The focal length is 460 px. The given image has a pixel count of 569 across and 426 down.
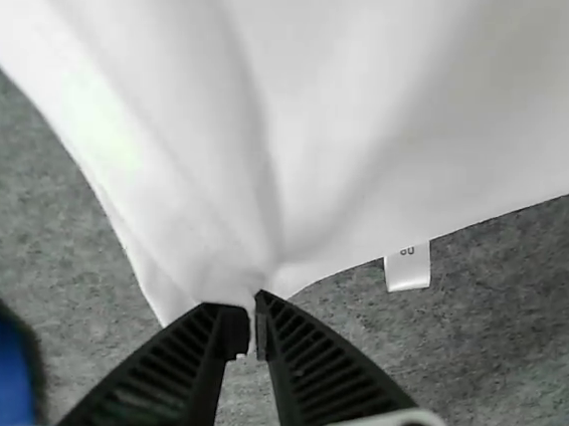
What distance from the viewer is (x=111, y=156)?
0.362 feet

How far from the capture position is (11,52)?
94 millimetres

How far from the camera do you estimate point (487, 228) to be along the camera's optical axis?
0.149 m

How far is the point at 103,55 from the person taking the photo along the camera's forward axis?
0.321ft

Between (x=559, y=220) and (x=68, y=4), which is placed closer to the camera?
(x=68, y=4)

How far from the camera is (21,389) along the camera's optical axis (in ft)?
0.481

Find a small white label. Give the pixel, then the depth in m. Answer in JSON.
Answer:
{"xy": [407, 267], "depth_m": 0.150}

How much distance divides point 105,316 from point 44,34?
3.62 inches

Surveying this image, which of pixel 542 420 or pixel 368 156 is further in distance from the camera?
pixel 542 420

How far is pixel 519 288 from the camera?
170 millimetres

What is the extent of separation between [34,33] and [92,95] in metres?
0.016

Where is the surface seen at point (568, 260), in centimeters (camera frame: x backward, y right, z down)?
(-16.4, 10.0, 1.7)

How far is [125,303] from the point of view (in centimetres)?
14.9

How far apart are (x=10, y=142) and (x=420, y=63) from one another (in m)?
0.099

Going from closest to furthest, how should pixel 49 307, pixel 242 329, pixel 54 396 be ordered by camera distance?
pixel 242 329 → pixel 49 307 → pixel 54 396

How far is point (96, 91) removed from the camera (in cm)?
10.2

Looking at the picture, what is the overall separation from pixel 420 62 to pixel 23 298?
5.22 inches

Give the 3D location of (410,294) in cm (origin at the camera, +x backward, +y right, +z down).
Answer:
(-16.3, 4.5, 2.9)
